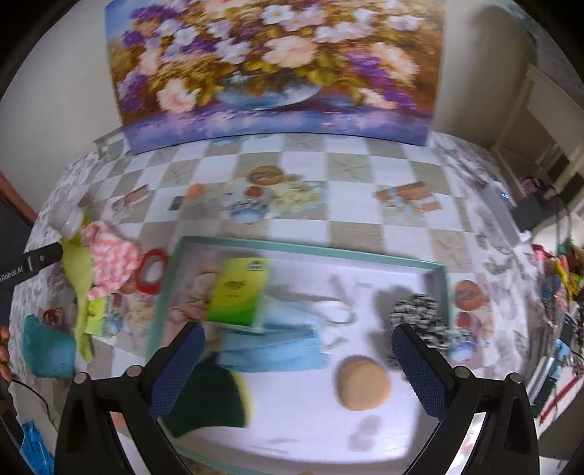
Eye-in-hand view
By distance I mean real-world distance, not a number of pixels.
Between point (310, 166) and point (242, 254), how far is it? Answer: roughly 158mm
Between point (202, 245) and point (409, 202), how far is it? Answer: roughly 267mm
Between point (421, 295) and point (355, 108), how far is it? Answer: roughly 291mm
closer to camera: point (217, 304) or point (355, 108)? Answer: point (217, 304)
